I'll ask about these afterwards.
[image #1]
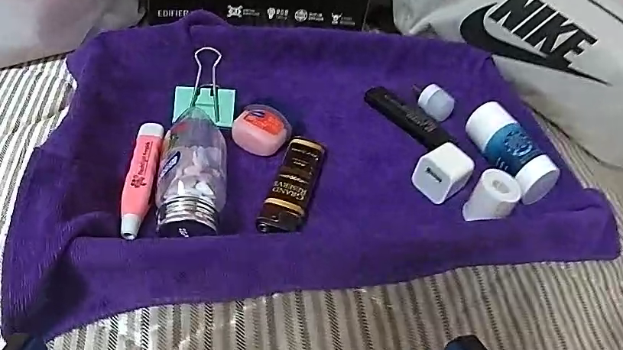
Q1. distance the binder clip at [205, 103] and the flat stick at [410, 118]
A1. Roughly 0.149 m

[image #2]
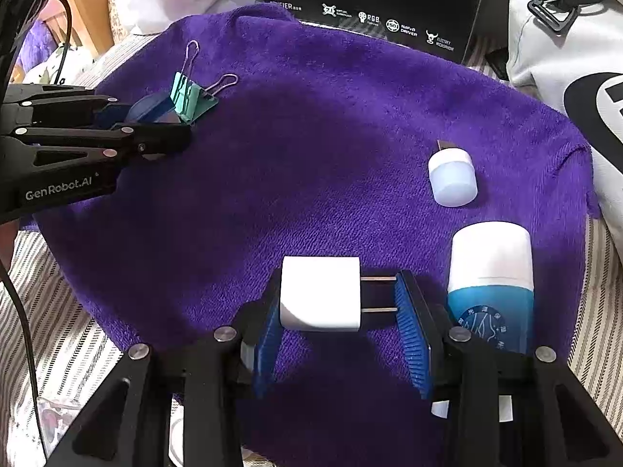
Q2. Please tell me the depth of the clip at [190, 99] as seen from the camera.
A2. Roughly 0.171 m

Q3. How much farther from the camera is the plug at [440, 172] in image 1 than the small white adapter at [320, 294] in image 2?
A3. 0.174 m

